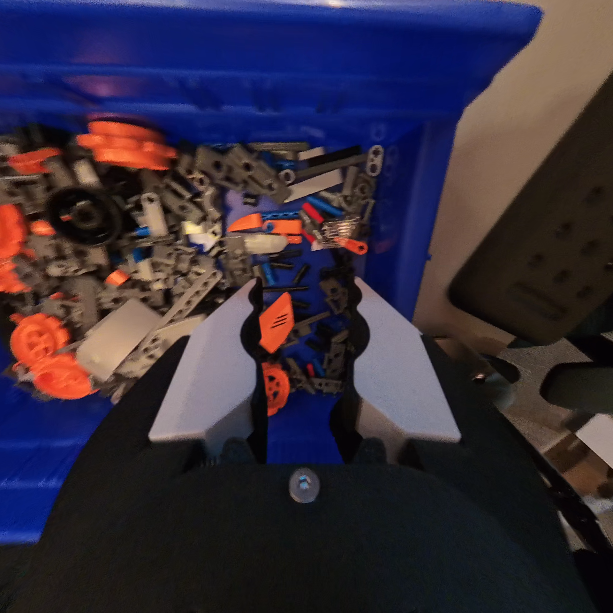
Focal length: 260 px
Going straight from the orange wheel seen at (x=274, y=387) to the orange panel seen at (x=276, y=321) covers 0.055 m.
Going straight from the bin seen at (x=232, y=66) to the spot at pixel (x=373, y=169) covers 0.099 m.
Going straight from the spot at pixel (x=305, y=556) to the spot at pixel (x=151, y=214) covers 0.166 m.
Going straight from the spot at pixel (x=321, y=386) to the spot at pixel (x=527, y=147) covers 0.210 m.
